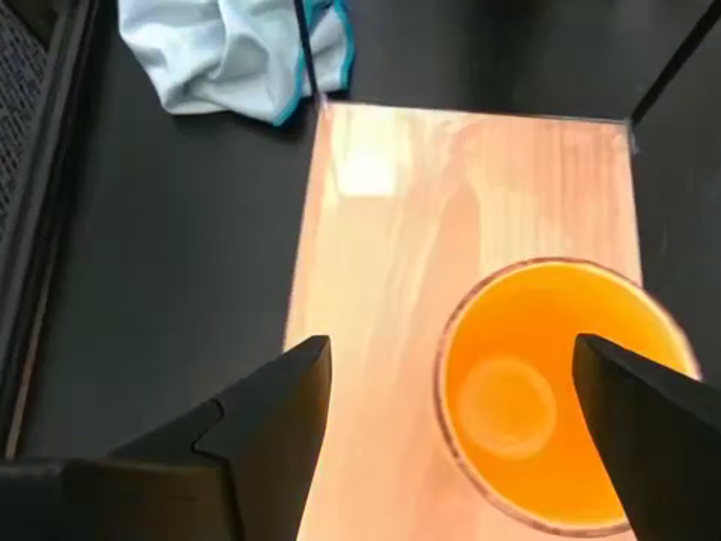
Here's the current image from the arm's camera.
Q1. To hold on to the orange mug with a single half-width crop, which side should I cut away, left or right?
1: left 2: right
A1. 1

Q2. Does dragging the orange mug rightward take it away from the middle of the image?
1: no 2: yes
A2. 2

